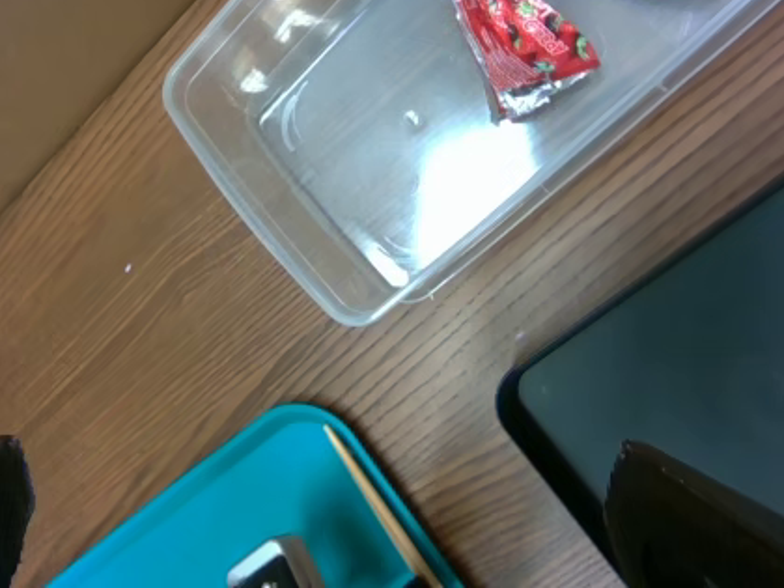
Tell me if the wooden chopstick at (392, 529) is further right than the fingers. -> Yep
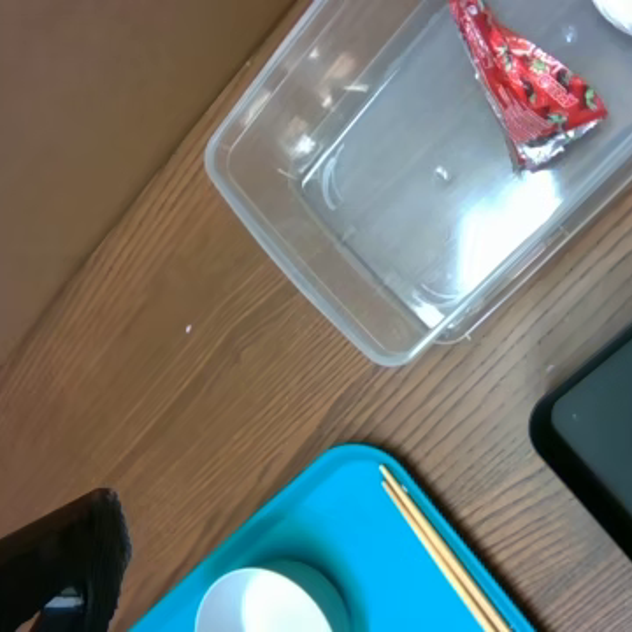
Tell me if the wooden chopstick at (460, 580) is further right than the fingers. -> Yep
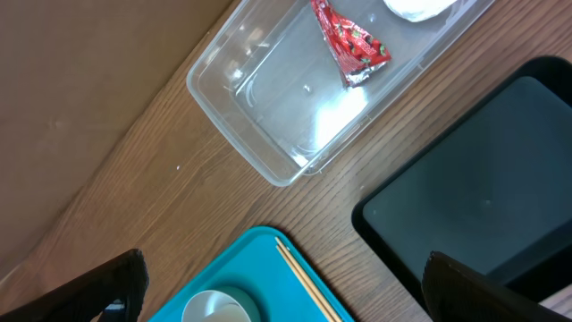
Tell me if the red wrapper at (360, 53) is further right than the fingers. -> Yep
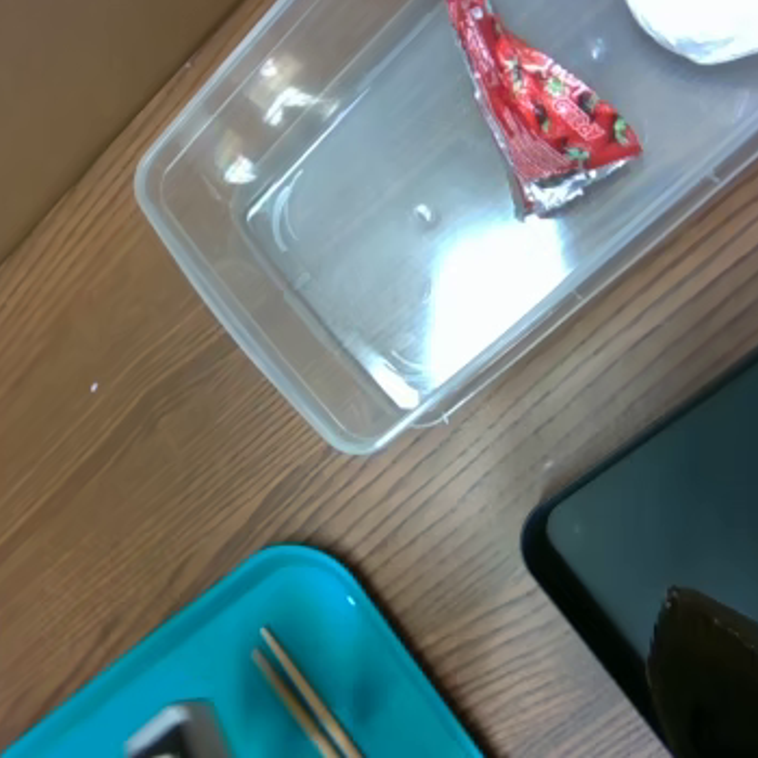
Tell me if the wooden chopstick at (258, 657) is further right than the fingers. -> Nope
